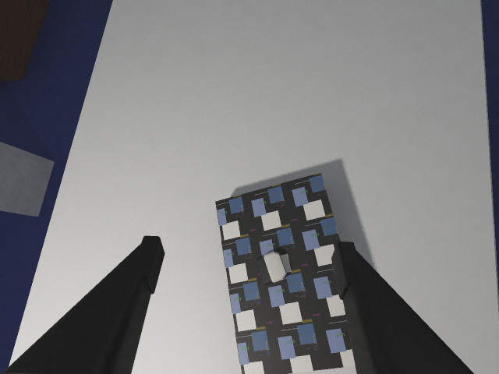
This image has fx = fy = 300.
The book lies to the gripper's right.
Right now, the plug is 25 centimeters from the gripper tips.
The approach-axis offset between the TCP and the book is 9 centimeters.
